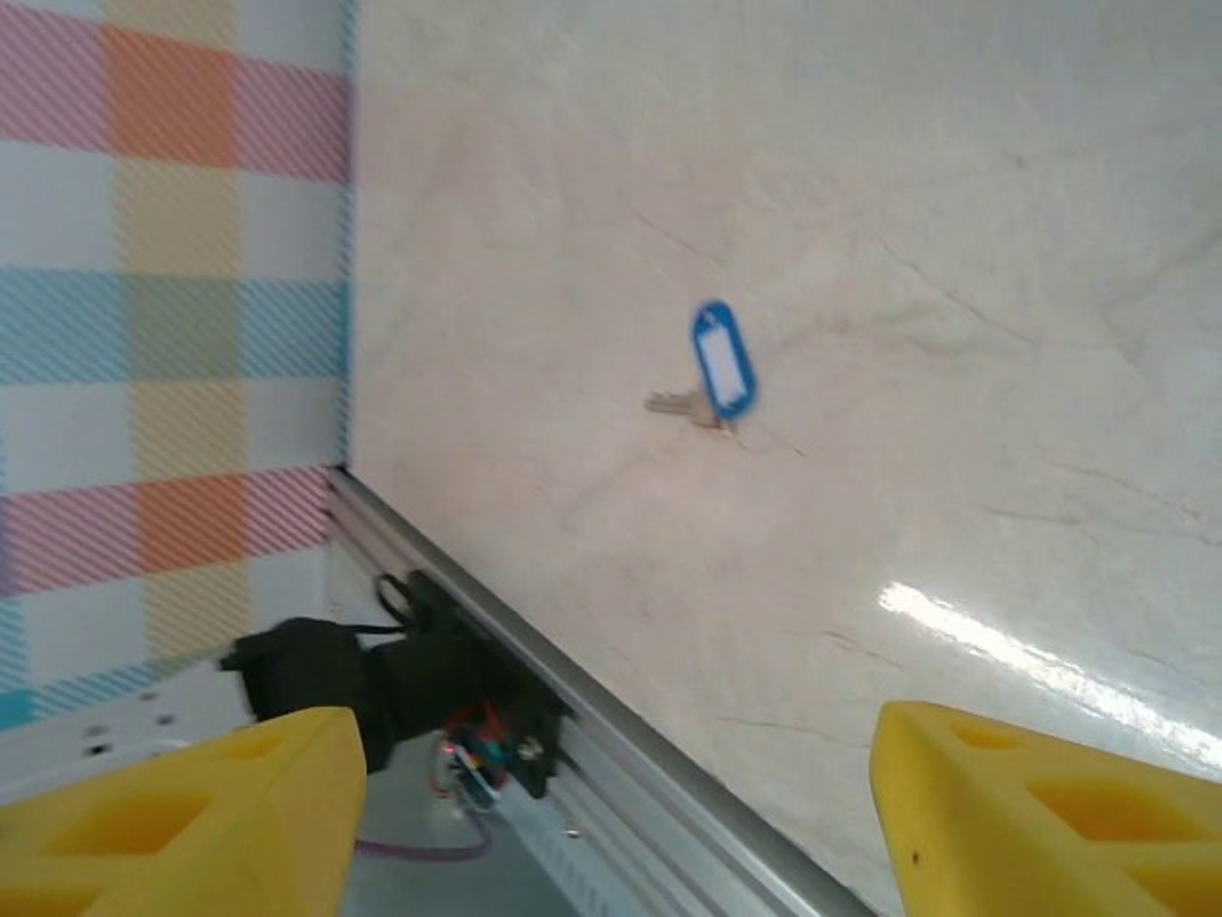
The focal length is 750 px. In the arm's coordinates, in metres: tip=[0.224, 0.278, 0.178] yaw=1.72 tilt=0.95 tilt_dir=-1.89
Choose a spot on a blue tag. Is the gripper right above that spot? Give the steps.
Blue tag: pixel (722, 358)
Spot straight below the gripper: (1108, 554)
Gap right in the picture ≈ -0.137 m
Gap up in the picture ≈ 0.059 m
Picture right, in the arm's axes = (cos(yaw), sin(yaw)) = (cos(1.72), sin(1.72)) = (-0.149, 0.989)
Picture up, in the arm's axes = (-sin(yaw), cos(yaw)) = (-0.989, -0.149)
Move = gap right * picture right + gap up * picture up = -0.137 * (-0.149, 0.989) + 0.059 * (-0.989, -0.149) = (-0.038, -0.144) m
Target = tip + move = (0.224, 0.278) + (-0.038, -0.144) = (0.186, 0.134) m
Distance to move = sqrt((-0.038)^2 + (-0.144)^2) = 0.149 m
Lined up (within 0.02 m)? 0.149 >= 0.02, so no
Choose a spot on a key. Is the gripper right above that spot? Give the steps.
Key: pixel (694, 405)
Spot straight below the gripper: (1108, 554)
Gap right in the picture ≈ -0.155 m
Gap up in the picture ≈ 0.040 m
Picture right, in the arm's axes = (cos(yaw), sin(yaw)) = (cos(1.72), sin(1.72)) = (-0.149, 0.989)
Picture up, in the arm's axes = (-sin(yaw), cos(yaw)) = (-0.989, -0.149)
Move = gap right * picture right + gap up * picture up = -0.155 * (-0.149, 0.989) + 0.040 * (-0.989, -0.149) = (-0.016, -0.159) m
Target = tip + move = (0.224, 0.278) + (-0.016, -0.159) = (0.208, 0.119) m
Distance to move = sqrt((-0.016)^2 + (-0.159)^2) = 0.160 m
Lined up (within 0.02 m)? 0.160 >= 0.02, so no
